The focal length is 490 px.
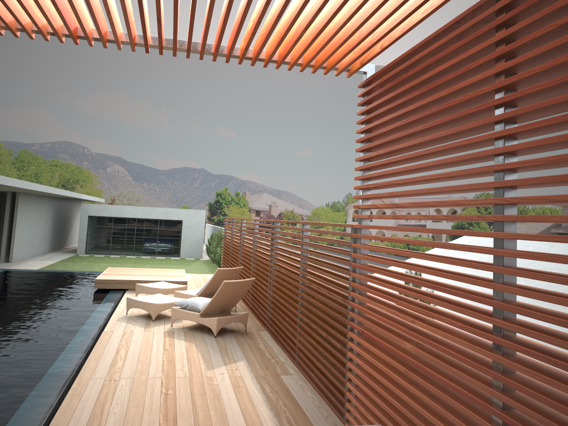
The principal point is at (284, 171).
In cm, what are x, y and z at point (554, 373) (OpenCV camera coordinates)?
(118, 88, 214)

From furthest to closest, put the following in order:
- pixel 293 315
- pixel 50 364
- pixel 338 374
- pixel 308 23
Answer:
1. pixel 293 315
2. pixel 50 364
3. pixel 338 374
4. pixel 308 23

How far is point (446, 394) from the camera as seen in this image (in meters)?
2.81

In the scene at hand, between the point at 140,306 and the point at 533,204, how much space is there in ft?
23.4

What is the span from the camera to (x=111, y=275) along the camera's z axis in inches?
450

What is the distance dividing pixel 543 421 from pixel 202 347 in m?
5.12

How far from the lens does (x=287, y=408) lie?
4566mm

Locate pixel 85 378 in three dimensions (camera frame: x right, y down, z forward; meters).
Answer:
(-2.07, 2.15, 5.11)

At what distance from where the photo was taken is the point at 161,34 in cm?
368

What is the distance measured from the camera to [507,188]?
2.49 m

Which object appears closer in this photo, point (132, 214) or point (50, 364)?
point (50, 364)

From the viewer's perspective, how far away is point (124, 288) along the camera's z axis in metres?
10.9

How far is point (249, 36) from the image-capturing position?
12.1 feet

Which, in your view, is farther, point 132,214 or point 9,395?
point 132,214

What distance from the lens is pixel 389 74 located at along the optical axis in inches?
152

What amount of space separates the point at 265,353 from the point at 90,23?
4562mm

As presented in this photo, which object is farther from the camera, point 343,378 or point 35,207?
point 35,207

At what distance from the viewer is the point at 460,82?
9.99 ft

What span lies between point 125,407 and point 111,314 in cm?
444

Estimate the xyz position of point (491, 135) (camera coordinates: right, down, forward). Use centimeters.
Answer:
(108, -19, 256)

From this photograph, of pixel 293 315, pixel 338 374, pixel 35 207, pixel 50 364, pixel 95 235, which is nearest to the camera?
pixel 338 374

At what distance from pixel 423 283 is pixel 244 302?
7450mm

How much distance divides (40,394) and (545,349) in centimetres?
442
